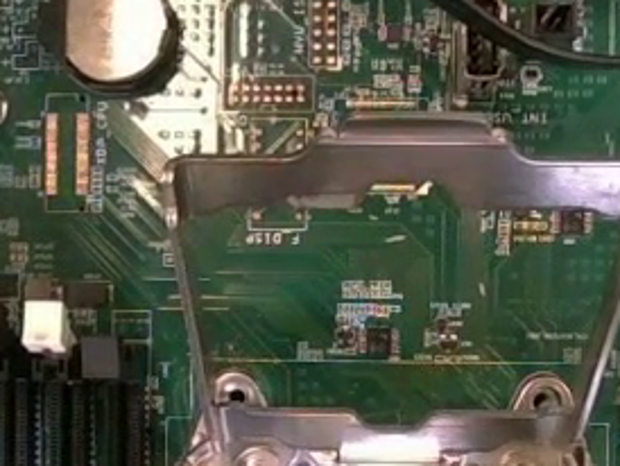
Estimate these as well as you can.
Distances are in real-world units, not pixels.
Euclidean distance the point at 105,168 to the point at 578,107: 3.4 in
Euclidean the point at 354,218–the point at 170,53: 1.7 in
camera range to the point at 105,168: 6.5 in
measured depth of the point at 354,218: 6.4 in
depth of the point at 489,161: 4.3 in
